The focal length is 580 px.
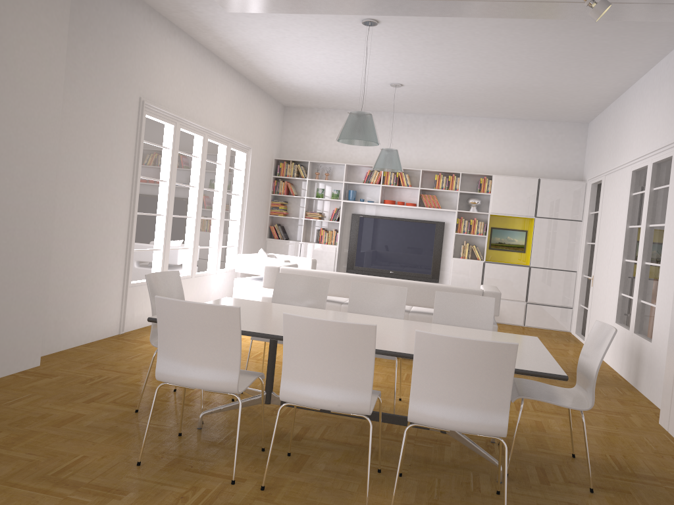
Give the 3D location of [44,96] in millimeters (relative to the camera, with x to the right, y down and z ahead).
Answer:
(-2272, -1114, 4532)

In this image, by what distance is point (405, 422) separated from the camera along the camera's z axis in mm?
3794

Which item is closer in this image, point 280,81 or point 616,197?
point 616,197

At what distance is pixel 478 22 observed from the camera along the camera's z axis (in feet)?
18.8

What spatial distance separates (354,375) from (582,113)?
7777 millimetres

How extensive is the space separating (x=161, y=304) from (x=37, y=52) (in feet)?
8.55

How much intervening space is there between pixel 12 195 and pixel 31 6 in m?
1.41

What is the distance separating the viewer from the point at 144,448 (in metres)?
3.36

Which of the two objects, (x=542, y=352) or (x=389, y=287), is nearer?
(x=542, y=352)

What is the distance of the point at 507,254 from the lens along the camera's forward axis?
395 inches

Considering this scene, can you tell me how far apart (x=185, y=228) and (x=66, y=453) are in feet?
15.1

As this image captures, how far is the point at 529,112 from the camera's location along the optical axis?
371 inches

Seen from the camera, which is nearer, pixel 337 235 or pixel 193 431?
pixel 193 431

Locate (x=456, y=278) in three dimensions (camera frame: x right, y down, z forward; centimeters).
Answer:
(203, 65, 993)

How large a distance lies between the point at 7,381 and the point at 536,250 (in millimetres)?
7891

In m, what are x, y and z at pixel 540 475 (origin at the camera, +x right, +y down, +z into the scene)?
(1.23, 1.42, 3.52)

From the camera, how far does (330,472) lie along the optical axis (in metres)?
3.27

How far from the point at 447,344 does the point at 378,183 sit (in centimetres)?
779

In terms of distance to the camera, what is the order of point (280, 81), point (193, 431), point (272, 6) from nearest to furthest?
point (193, 431) → point (272, 6) → point (280, 81)

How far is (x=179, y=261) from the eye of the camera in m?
7.51

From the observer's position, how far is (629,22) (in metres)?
5.37

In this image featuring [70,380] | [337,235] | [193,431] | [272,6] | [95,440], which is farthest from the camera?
[337,235]

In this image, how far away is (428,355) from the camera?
9.13 ft
